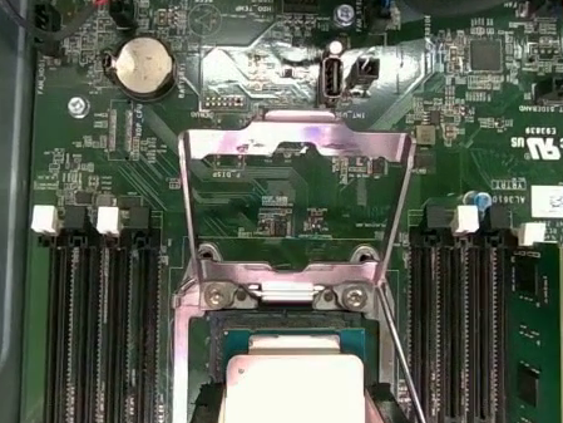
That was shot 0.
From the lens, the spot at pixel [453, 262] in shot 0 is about 0.174 m away.
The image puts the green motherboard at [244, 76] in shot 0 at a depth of 0.176 m.
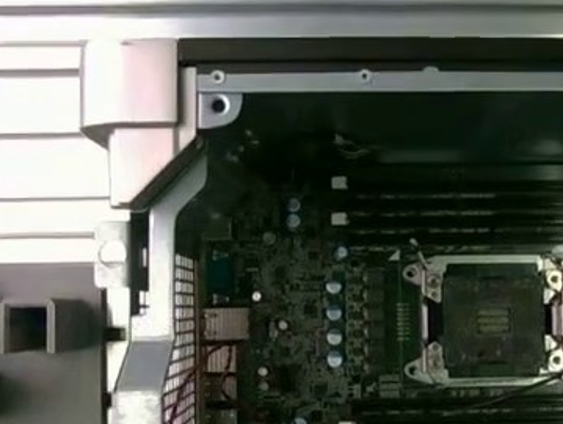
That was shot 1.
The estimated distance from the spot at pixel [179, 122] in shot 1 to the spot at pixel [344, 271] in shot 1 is 0.164 m.
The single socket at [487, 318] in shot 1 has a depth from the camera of 0.344 m.
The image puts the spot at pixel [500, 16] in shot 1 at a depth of 0.391 m.
